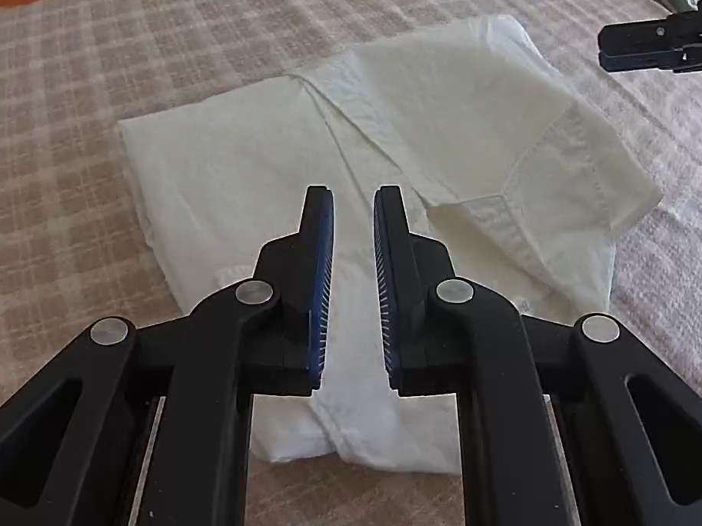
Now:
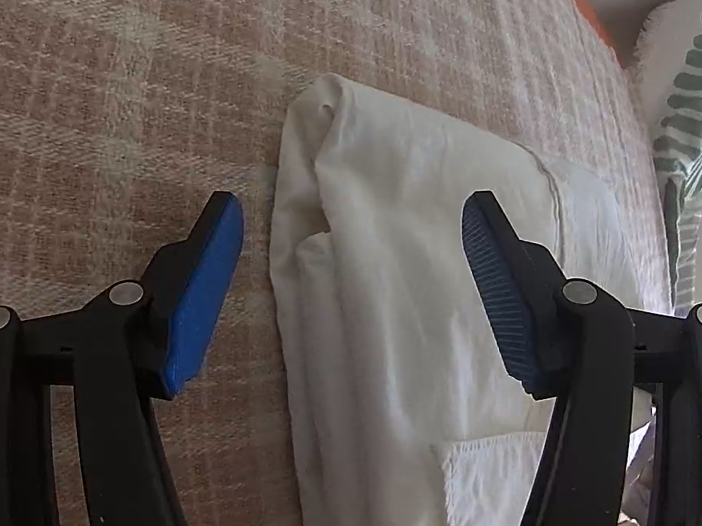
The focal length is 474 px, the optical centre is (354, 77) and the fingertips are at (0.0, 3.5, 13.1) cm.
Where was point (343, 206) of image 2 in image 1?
[147, 185]
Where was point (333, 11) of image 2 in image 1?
[147, 104]
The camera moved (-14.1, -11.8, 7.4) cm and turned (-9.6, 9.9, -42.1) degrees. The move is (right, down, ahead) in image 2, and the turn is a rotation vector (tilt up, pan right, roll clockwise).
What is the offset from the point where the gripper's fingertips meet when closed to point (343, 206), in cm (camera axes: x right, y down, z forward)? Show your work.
In image 1: (147, 185)
Lens distortion: noticeable, but triangulation still works here
With the camera's turn undone = (147, 185) rotated by (9.6, -9.9, 42.1) degrees = (53, -97)
Disparity in y = -97 − 206 = -303 px
Pixels from centre = -97 − 77 = -174 px
Depth = (focal length × move down − pixels from centre × move ahead) ÷ disparity = (474 × (-11.8) − (-174) × 7.4) ÷ (-303) = (-5593.2 − (-1287.6)) ÷ (-303) = -4305.6 ÷ (-303) = 14.2 cm
Right of the camera ≈ -0.4 cm
Down from the camera ≈ 4.0 cm
From the fingertips = (right, down, depth) − fingertips = (-0.4, 4.0, 14.2) − (0.0, 3.5, 13.1) = (-0.4, 0.5, 1.1) cm
Between the fingers? maybe
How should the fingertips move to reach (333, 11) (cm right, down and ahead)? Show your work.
In image 1: (147, 104)
Lens distortion: too large to triangulate
Depth by eye ≈ 19.9 cm
Right of the camera = (x − centre x) × depth ÷ focal length = (333 − 354) × 19.9 ÷ 474 = -0.9 cm
Down from the camera = (y − centre y) × depth ÷ focal length = (11 − 77) × 19.9 ÷ 474 = -2.8 cm
From the fingertips = (right, down, depth) − fingertips = (-0.9, -2.8, 19.9) − (0.0, 3.5, 13.1) = (-0.9, -6.3, 6.8) cm
Between the fingers? no
